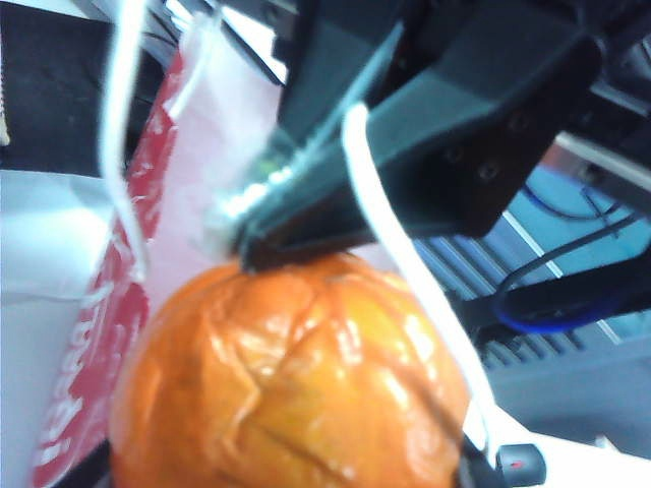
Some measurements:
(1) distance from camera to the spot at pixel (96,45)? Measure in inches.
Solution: About 18.6 inches.
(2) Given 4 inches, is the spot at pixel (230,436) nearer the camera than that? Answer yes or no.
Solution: Yes.
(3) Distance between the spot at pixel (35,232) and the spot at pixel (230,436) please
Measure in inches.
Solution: About 14.7 inches.
